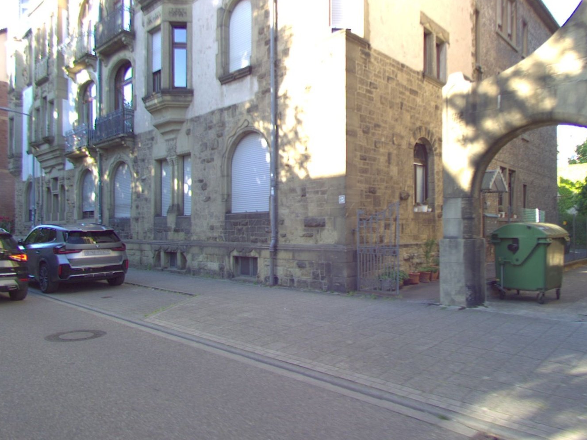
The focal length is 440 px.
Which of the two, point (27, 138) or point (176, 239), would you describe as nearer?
point (176, 239)

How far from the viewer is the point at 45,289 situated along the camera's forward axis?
1051cm

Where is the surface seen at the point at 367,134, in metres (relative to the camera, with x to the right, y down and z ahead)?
(1.69, -1.89, 9.96)

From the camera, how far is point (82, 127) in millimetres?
20146

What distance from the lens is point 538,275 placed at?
7.54 m

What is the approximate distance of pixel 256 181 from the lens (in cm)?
1170

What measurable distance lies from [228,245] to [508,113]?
25.1ft

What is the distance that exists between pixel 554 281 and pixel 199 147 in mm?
9809

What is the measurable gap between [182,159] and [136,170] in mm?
2641

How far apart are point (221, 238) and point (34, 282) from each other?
185 inches

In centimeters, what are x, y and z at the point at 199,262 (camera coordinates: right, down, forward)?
(-272, 122, 1299)

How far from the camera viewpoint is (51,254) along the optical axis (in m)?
10.5

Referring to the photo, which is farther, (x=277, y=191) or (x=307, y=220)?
(x=277, y=191)

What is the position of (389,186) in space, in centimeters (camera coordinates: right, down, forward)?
(234, -78, 1060)

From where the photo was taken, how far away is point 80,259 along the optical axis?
34.6ft

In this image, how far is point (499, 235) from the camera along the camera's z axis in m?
8.00

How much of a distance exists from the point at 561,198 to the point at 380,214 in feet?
58.9

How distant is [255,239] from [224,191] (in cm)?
190

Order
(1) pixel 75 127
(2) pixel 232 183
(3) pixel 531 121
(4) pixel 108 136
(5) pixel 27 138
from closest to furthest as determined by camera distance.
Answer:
(3) pixel 531 121 < (2) pixel 232 183 < (4) pixel 108 136 < (1) pixel 75 127 < (5) pixel 27 138

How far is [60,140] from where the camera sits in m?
20.5

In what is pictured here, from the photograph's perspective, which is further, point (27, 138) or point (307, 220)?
point (27, 138)

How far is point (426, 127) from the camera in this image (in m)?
12.0

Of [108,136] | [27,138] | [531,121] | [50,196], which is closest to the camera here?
[531,121]
